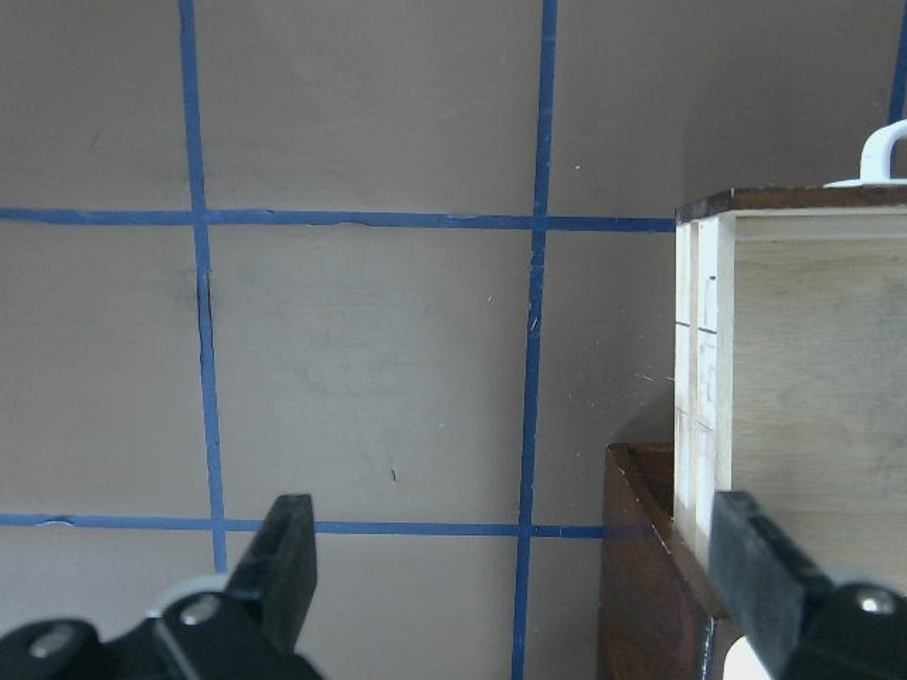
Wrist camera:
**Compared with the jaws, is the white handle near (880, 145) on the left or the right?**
right

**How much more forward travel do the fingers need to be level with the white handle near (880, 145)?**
20 cm

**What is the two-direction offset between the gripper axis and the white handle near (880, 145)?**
19 cm to the right, 10 cm up

